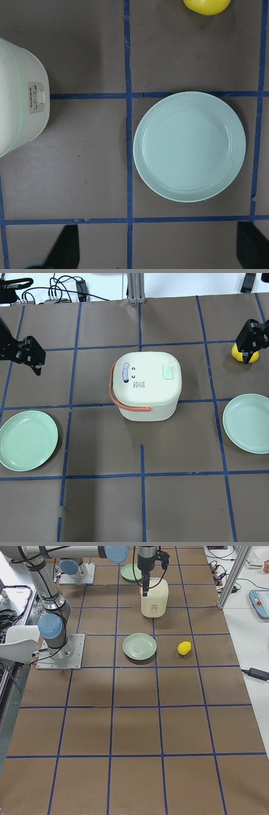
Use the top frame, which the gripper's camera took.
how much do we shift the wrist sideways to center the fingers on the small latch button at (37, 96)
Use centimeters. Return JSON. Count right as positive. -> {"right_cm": -15.6}
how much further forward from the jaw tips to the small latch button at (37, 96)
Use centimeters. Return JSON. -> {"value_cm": 22.6}
